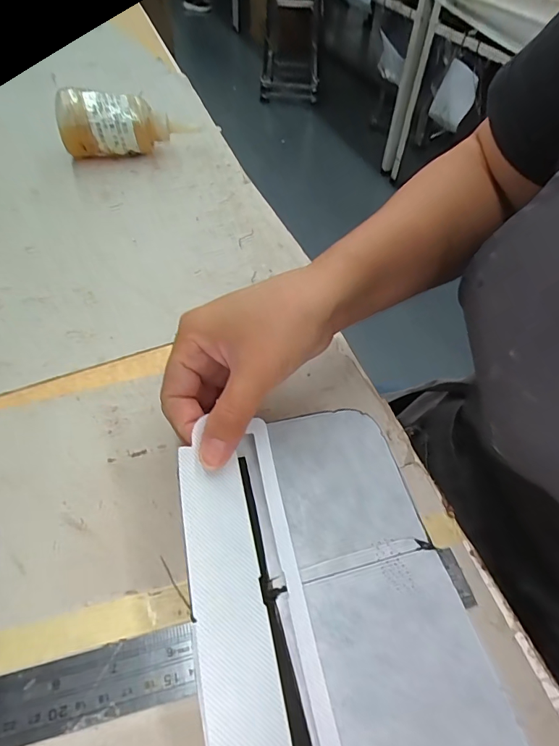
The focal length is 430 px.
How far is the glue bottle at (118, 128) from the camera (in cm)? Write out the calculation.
Edge pixels: (57, 129), (199, 129)
True size ~ 15.9 cm
Size in the image = 199 - 57 = 142 px
Distance from the camera = focal length * true size / size in the image = 430 * 15.9 / 142 = 48.1 cm
